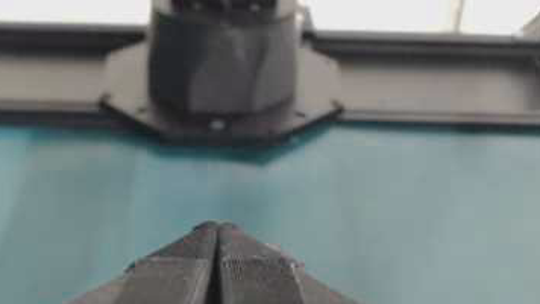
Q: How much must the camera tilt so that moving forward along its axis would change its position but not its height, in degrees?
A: 29
